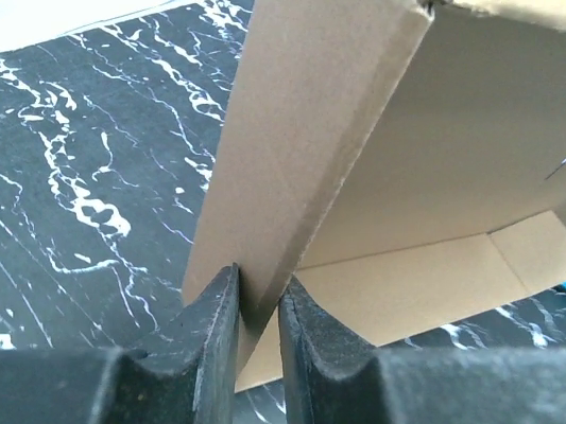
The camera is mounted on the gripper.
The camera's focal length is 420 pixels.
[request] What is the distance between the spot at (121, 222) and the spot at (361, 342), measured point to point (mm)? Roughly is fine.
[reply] 243 mm.
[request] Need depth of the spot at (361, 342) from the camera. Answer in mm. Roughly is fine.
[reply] 82 mm.
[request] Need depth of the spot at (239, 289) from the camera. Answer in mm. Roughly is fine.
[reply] 141 mm.
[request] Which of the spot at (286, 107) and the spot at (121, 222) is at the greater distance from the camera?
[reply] The spot at (121, 222).
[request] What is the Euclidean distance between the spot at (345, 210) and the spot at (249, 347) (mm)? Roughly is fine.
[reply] 93 mm.
